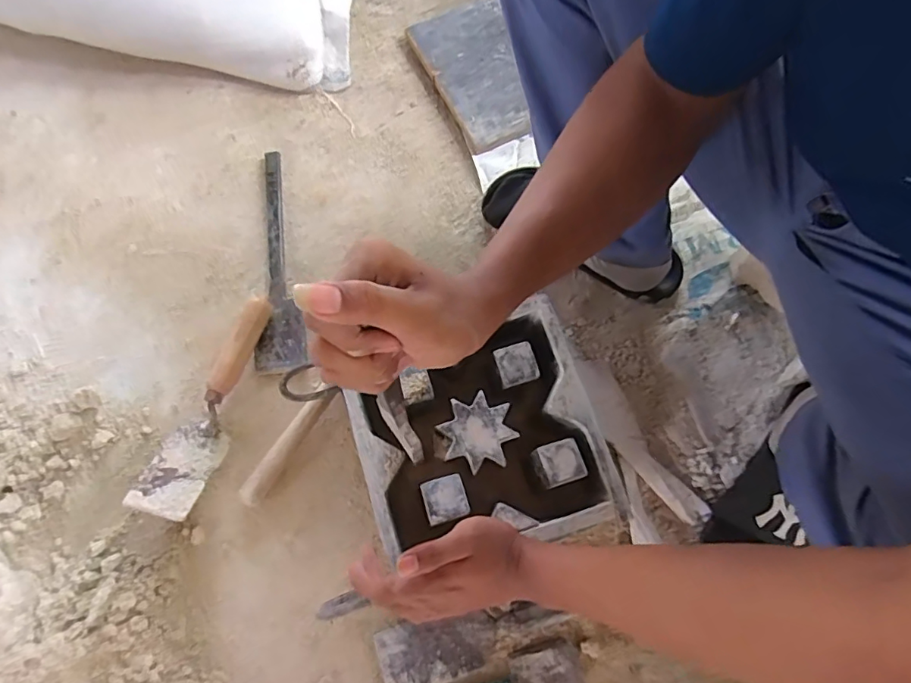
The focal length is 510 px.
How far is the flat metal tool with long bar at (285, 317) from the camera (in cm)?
68.1
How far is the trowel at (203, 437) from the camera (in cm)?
60.5
